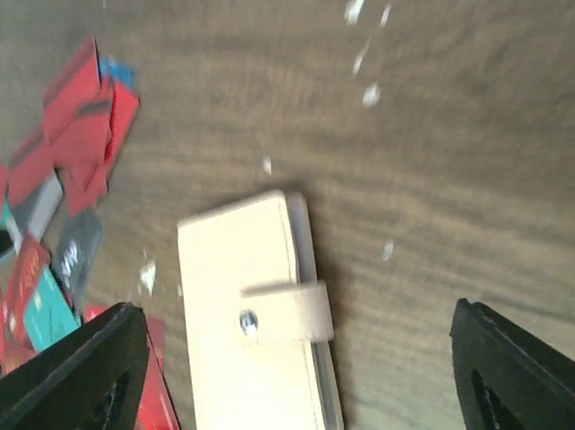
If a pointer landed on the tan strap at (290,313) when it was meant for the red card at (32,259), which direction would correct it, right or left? Left
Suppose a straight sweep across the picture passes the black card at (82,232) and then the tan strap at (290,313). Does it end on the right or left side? Right
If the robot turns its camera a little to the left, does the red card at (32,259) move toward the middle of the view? Yes
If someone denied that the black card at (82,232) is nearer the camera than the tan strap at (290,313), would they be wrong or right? Right
